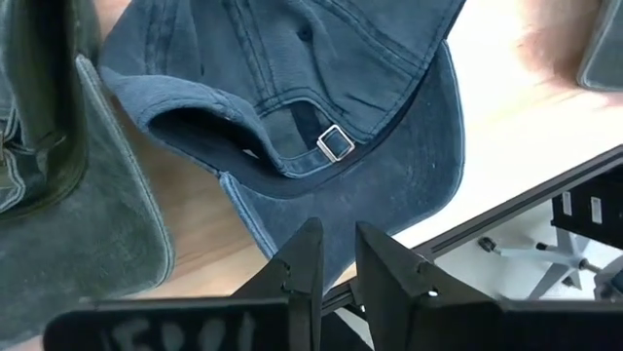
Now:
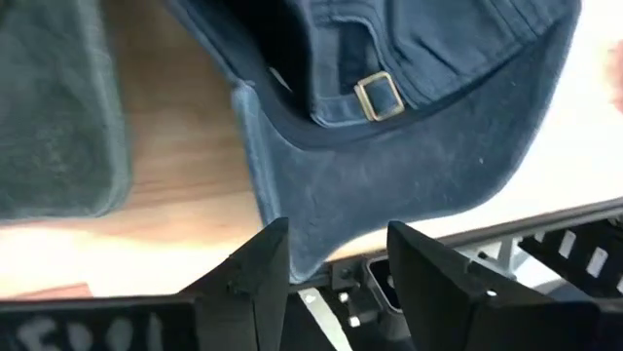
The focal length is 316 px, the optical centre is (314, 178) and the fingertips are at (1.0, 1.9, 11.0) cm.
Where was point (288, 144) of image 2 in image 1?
[270, 198]
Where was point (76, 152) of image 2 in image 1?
[136, 243]
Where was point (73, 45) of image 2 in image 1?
[125, 179]
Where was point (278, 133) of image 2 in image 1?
[259, 193]
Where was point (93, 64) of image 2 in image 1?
[139, 186]
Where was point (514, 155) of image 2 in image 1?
[455, 155]
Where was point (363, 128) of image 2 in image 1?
[330, 169]
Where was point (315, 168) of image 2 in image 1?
[301, 209]
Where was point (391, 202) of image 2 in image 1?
[378, 217]
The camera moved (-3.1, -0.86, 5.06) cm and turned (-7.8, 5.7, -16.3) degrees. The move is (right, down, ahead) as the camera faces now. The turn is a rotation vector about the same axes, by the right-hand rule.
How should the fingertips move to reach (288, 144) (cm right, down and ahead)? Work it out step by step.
Same point in image 1: (270, 198)
Lens distortion: small
Without the rotation = (270, 198) rotated by (7.8, -5.7, 16.3) degrees = (240, 137)
Shift in x = 240 - 288 = -48 px
Pixels from centre = 240 - 314 = -74 px
Depth = (focal length · move right - pixels from centre · move ahead) / shift = (316 · (-3.1) - (-74) · 5.06) / (-48) = (-979.6 - (-374.44)) / (-48) = -605.16 / (-48) = 12.6 cm
Right of the camera = (x - centre x) · depth / focal length = (288 - 314) · 12.6 / 316 = -1.0 cm
Down from the camera = (y - centre y) · depth / focal length = (144 - 178) · 12.6 / 316 = -1.4 cm
From the fingertips = (right, down, depth) - fingertips = (-1.0, -1.4, 12.6) - (1.0, 1.9, 11.0) = (-2.0, -3.3, 1.6) cm
Between the fingers? no
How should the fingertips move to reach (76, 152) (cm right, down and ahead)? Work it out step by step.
Same point in image 1: (136, 243)
Lens distortion: small
Without the rotation = (136, 243) rotated by (7.8, -5.7, 16.3) degrees = (88, 143)
Shift in x = 88 - 76 = 12 px
Pixels from centre = 88 - 314 = -226 px
Depth = (focal length · move right - pixels from centre · move ahead) / shift = (316 · (-3.1) - (-226) · 5.06) / 12 = (-979.6 - (-1143.56)) / 12 = 163.96 / 12 = 13.7 cm
Right of the camera = (x - centre x) · depth / focal length = (76 - 314) · 13.7 / 316 = -10.3 cm
Down from the camera = (y - centre y) · depth / focal length = (152 - 178) · 13.7 / 316 = -1.1 cm
From the fingertips = (right, down, depth) - fingertips = (-10.3, -1.1, 13.7) - (1.0, 1.9, 11.0) = (-11.3, -3.0, 2.7) cm
Between the fingers? no
